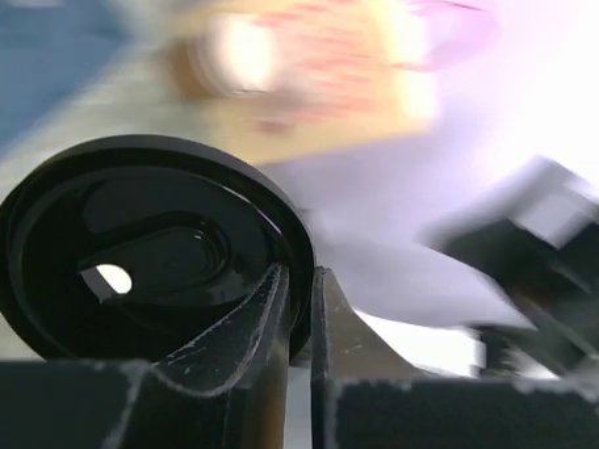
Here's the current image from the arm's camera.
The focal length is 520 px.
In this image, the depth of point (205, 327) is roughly seventeen centimetres.
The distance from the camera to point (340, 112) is sixty-three centimetres.
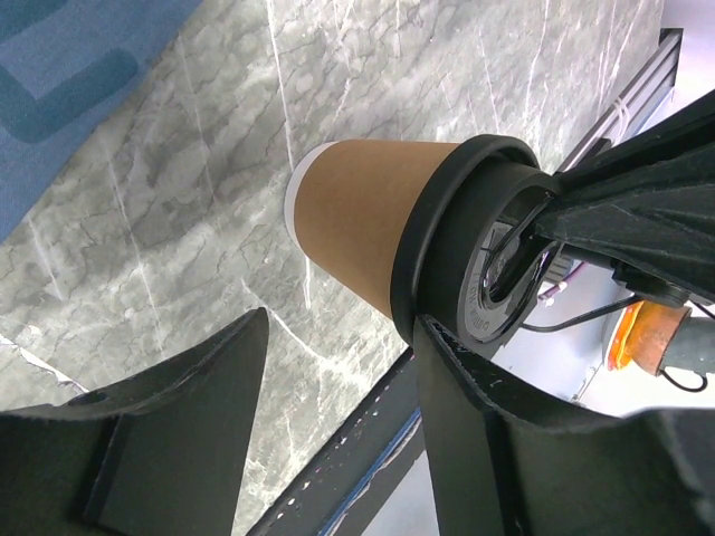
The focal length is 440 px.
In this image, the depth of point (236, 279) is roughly twenty-one centimetres.
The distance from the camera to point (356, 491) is thirty-four centimetres.
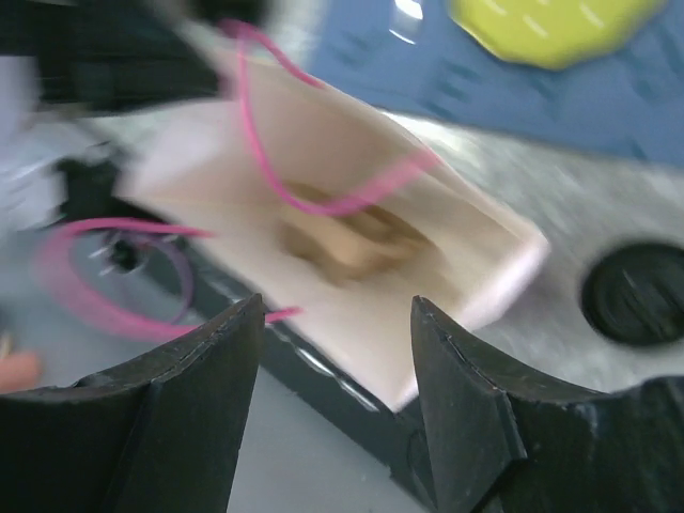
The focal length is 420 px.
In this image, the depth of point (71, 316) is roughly sixty-seven centimetres.
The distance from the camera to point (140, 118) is sixty-one centimetres.
